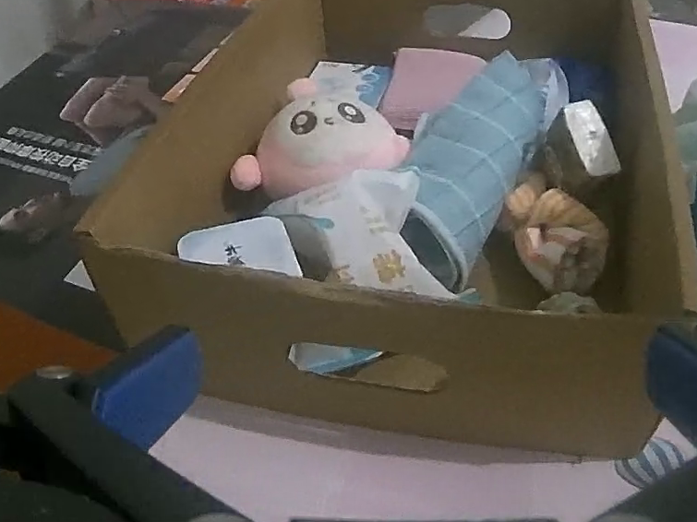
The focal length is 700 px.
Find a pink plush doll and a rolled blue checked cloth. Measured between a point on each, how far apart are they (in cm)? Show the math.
Pink plush doll: pixel (320, 142), depth ≈ 39.9 cm
Rolled blue checked cloth: pixel (473, 142), depth ≈ 39.9 cm
Difference in the image plane ≈ 8.8 cm
Depth difference = 39.9 − 39.9 = 0.0 cm
Straight-line distance = √(difference in the image plane² + depth difference²) = √(8.8² + 0.0²) = 8.8 cm
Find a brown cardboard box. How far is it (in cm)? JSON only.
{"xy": [473, 391], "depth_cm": 29.0}
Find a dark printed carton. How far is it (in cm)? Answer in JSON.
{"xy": [48, 142], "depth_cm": 56.4}
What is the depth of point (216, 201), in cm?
39.7
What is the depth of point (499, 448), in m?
0.320
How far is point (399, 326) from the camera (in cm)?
27.0
